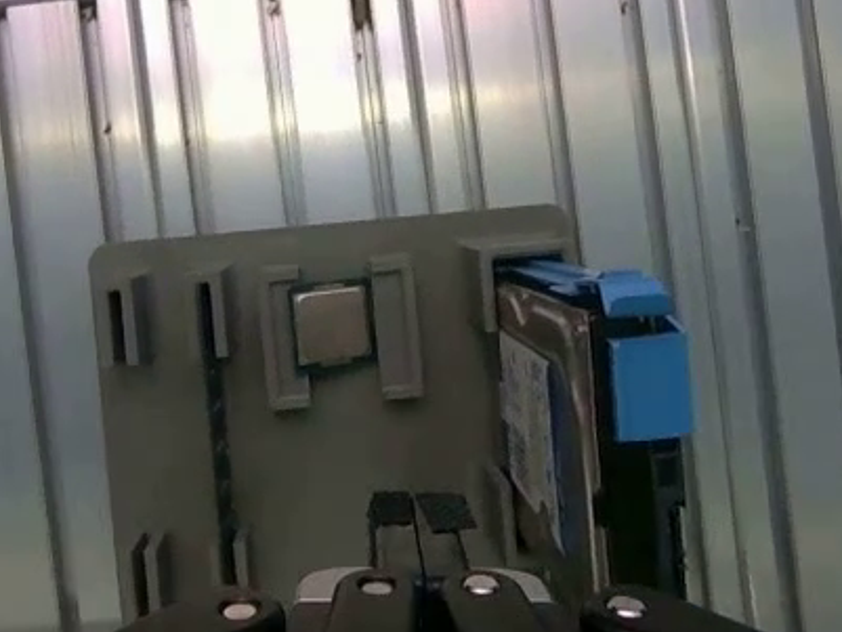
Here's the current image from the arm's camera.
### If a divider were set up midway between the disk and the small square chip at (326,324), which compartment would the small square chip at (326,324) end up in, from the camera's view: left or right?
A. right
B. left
B

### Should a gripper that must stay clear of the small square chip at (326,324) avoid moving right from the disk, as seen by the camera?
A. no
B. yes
A

